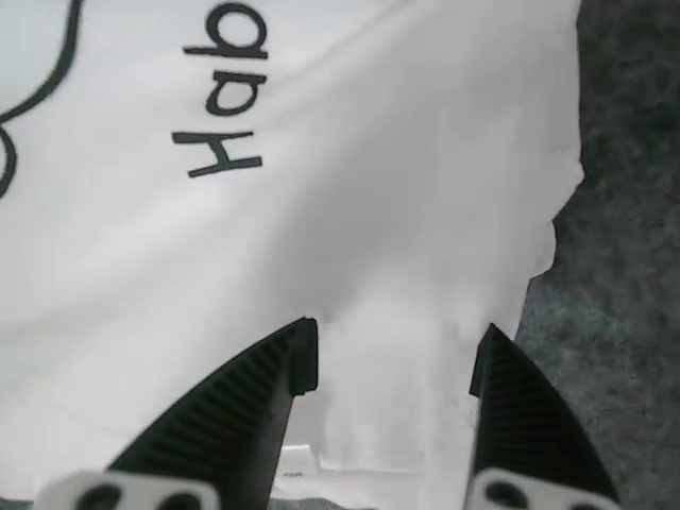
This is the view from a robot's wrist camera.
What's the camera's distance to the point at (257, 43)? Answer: 0.123 metres
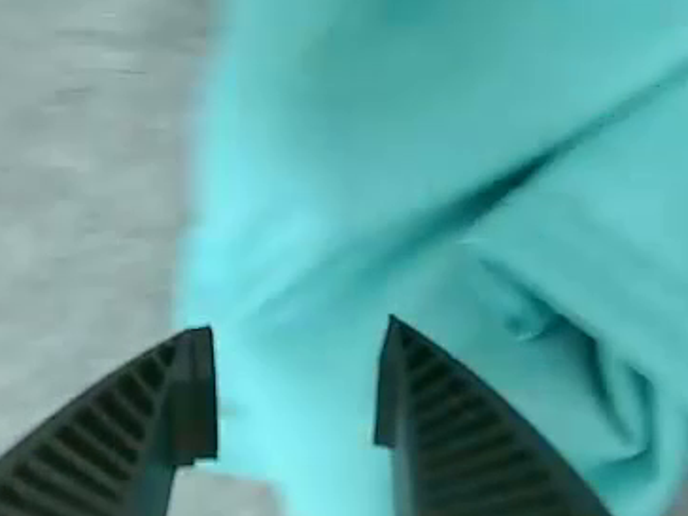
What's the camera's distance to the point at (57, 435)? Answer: 0.104 metres
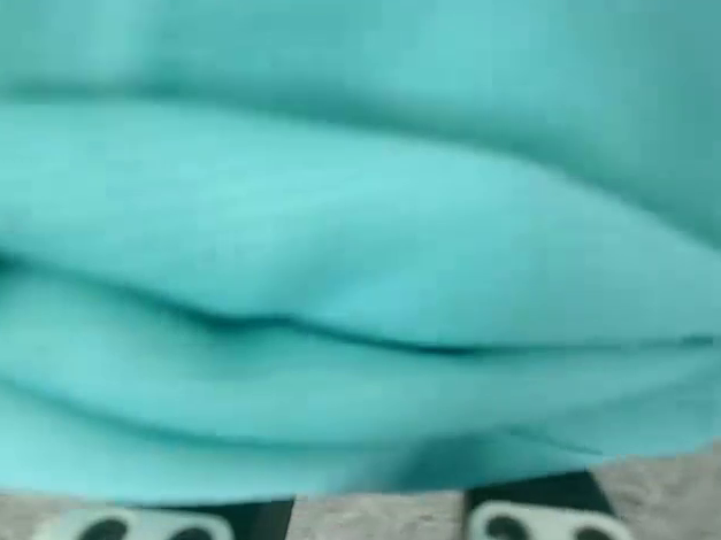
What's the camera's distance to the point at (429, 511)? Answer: 0.136 metres
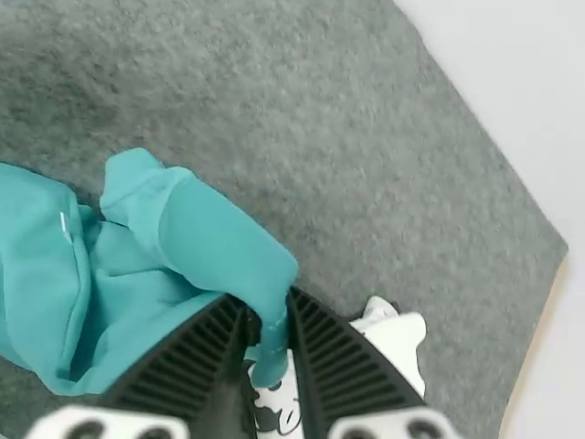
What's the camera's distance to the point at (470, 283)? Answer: 0.472 metres
